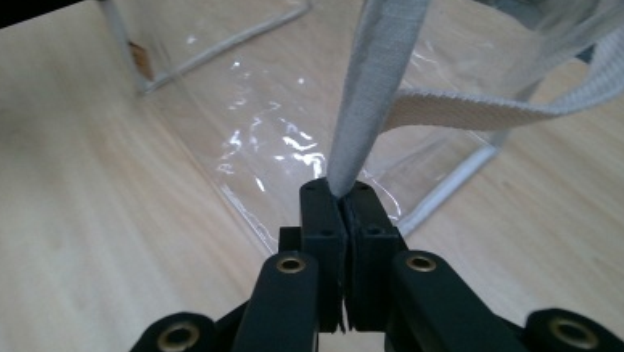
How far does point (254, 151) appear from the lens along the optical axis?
280 mm

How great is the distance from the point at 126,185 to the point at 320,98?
0.176m

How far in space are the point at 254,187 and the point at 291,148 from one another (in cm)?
4.6

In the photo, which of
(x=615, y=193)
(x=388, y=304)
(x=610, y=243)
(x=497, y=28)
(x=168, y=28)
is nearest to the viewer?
(x=388, y=304)

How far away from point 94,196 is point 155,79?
0.407ft

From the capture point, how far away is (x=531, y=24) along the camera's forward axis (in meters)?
0.384

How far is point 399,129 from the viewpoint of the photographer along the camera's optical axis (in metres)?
0.300

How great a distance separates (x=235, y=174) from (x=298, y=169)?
4.9 centimetres

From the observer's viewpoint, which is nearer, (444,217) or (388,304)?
(388,304)

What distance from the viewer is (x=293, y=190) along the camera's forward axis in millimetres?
263

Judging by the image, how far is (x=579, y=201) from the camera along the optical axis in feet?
0.884

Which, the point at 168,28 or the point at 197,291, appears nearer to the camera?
the point at 197,291

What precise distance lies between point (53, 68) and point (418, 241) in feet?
1.171

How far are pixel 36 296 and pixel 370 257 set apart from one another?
23.7 centimetres

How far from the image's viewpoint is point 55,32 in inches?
13.60

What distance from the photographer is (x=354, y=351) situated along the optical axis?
0.676 ft

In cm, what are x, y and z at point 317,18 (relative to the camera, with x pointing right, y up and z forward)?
(0.6, 16.9, 37.7)

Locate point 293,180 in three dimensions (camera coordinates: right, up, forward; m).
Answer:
(-0.014, -0.004, 0.267)

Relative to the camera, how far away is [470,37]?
0.370 m

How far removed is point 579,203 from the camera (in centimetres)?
26.9

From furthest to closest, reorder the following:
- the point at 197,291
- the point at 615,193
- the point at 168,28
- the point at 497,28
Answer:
the point at 497,28
the point at 168,28
the point at 615,193
the point at 197,291

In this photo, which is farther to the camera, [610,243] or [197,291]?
[610,243]

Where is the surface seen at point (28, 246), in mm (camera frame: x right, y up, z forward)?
(-193, -48, 229)
